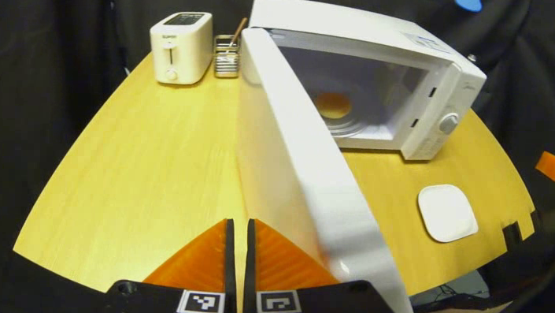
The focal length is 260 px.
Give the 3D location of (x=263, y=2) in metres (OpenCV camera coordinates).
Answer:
(-0.018, -0.333, 0.401)

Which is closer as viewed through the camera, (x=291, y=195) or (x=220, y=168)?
(x=291, y=195)

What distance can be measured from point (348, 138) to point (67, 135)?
2.190 feet

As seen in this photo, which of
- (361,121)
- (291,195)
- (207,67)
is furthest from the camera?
(207,67)

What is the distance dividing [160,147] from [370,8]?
74.5cm

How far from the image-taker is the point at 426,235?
0.37m

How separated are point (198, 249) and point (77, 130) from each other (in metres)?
0.65

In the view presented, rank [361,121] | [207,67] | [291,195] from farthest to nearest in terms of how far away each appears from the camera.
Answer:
[207,67] > [361,121] > [291,195]

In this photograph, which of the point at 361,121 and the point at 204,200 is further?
the point at 361,121

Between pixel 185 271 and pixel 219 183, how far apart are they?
31.5 cm

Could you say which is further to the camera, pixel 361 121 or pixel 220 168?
pixel 361 121

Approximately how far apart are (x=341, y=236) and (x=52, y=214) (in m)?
0.42

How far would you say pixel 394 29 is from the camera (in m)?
0.38

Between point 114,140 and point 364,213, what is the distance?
46.4cm

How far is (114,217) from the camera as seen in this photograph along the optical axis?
31.2 cm

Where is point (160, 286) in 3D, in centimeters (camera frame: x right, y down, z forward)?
(-4.0, 5.7, 7.4)

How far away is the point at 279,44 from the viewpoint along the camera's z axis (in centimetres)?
30.8

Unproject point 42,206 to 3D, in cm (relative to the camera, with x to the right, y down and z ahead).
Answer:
(-37.7, 12.1, 27.4)

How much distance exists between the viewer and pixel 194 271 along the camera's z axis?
0.09 metres

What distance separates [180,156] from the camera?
427 mm

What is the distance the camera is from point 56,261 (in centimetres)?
22.6

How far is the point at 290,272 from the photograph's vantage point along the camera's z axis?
0.331 ft

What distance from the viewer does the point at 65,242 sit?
25.4 cm
